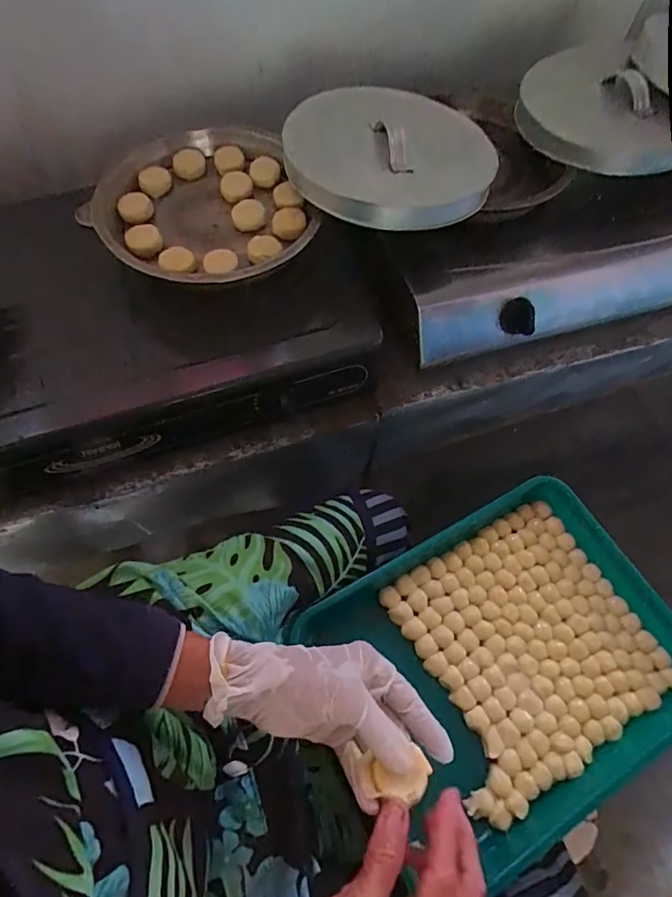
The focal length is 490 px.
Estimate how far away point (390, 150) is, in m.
0.557
